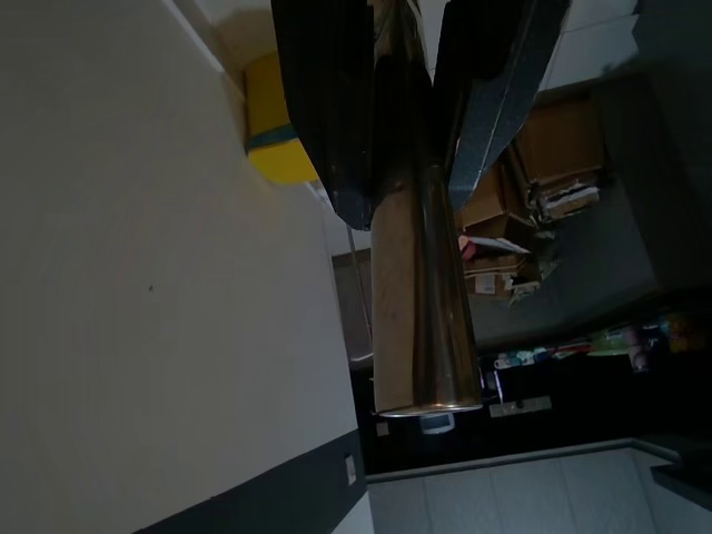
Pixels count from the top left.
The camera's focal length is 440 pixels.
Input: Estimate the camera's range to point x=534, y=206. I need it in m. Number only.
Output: 1.360
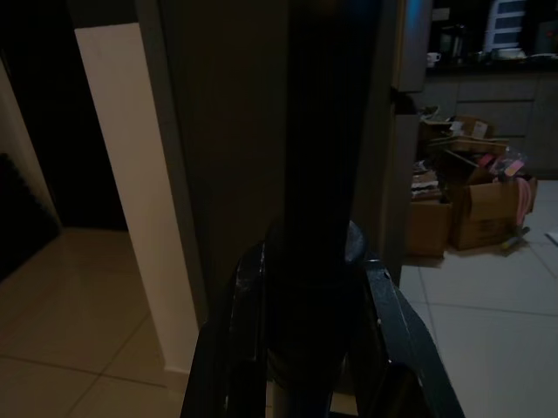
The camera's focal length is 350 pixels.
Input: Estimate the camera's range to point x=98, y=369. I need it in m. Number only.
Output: 1.011
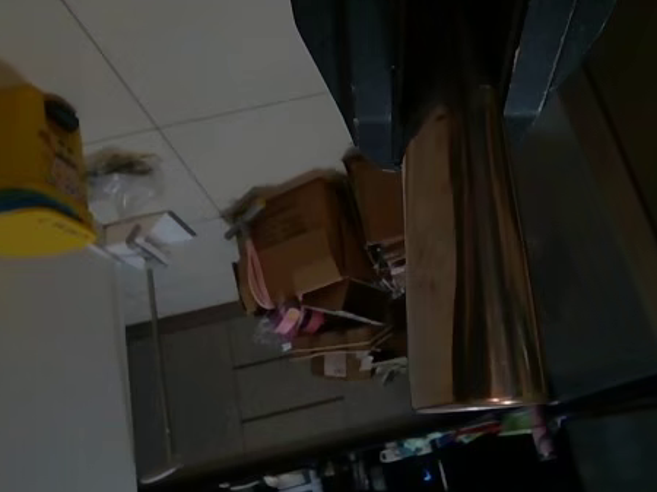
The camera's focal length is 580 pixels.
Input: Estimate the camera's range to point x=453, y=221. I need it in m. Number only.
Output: 0.068
